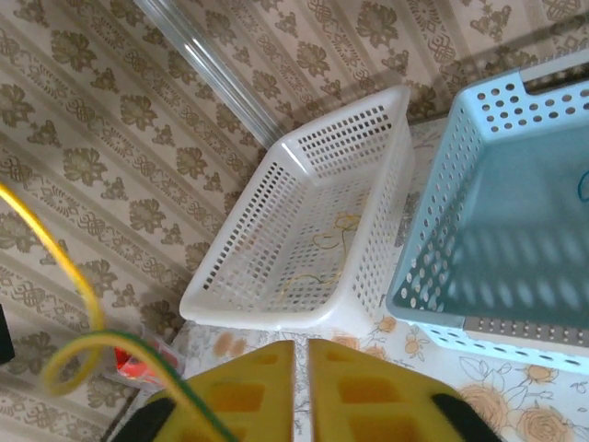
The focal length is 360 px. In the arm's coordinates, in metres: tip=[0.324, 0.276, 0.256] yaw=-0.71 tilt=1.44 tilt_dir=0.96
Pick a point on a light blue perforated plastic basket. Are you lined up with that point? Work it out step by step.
Light blue perforated plastic basket: at (491, 275)
Where the gripper would land if lowered straight down: below the picture
Gap right in the picture: about 0.052 m
Gap up in the picture: about 0.185 m
Picture right, in the arm's axes = (cos(yaw), sin(yaw)) = (cos(-0.71), sin(-0.71)) = (0.758, -0.652)
Picture up, in the arm's axes = (-sin(yaw), cos(yaw)) = (0.652, 0.758)
Move = gap right * picture right + gap up * picture up = 0.052 * (0.758, -0.652) + 0.185 * (0.652, 0.758) = (0.160, 0.106) m
Target = tip + move = (0.324, 0.276) + (0.160, 0.106) = (0.484, 0.382) m
Distance to move = sqrt(0.160^2 + 0.106^2) = 0.192 m
Lined up (within 0.02 m)? 0.192 >= 0.02, so no
